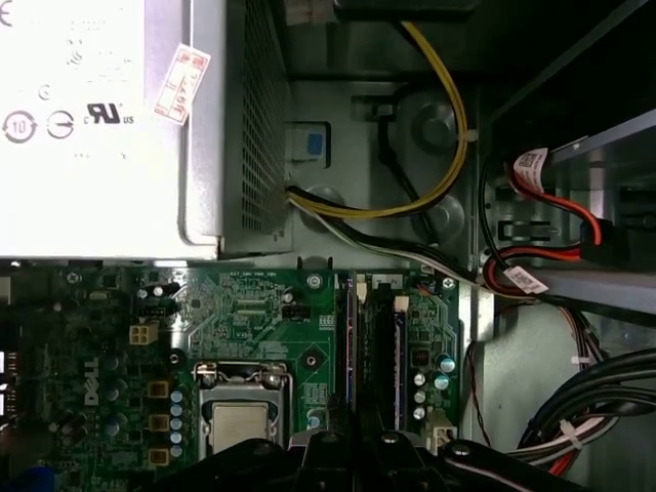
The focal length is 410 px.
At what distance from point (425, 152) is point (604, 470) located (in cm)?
21.8

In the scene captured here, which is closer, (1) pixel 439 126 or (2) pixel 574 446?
(2) pixel 574 446

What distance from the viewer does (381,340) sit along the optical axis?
21.2 centimetres

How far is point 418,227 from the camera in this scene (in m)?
0.231

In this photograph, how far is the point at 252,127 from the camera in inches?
4.37

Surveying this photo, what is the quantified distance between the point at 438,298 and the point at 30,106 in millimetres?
194

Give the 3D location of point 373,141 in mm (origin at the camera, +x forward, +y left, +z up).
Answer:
(232, -27, 62)

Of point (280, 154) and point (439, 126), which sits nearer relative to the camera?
point (280, 154)

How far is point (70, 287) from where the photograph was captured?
0.223 m

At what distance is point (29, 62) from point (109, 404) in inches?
7.76

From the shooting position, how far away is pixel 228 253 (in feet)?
0.279

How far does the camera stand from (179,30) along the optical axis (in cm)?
8.0

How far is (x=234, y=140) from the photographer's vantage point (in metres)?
0.089

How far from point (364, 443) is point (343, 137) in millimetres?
172

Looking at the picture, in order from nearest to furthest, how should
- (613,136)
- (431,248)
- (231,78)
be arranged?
1. (231,78)
2. (613,136)
3. (431,248)

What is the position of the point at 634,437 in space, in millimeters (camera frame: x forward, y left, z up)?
(241, -185, -111)

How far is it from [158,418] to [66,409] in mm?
55

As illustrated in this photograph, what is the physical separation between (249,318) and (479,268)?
5.09 inches

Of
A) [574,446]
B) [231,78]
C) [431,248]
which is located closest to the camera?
[231,78]

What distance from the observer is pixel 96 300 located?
22.3 centimetres

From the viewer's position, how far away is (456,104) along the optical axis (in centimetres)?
16.6

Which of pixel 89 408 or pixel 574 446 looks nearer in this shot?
pixel 574 446

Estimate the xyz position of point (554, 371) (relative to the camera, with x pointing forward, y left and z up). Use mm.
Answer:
(238, -135, -71)
